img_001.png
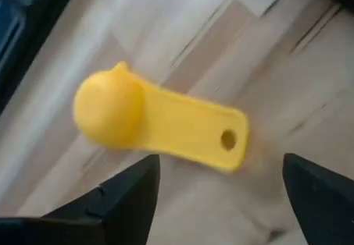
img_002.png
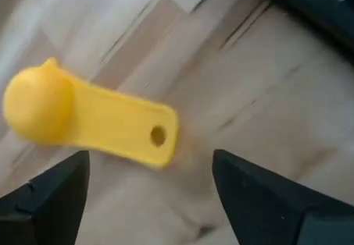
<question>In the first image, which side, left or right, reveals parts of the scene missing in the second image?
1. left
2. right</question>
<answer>1.</answer>
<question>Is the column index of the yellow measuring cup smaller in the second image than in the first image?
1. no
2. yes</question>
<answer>2.</answer>
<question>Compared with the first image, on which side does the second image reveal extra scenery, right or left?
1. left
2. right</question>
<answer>2.</answer>
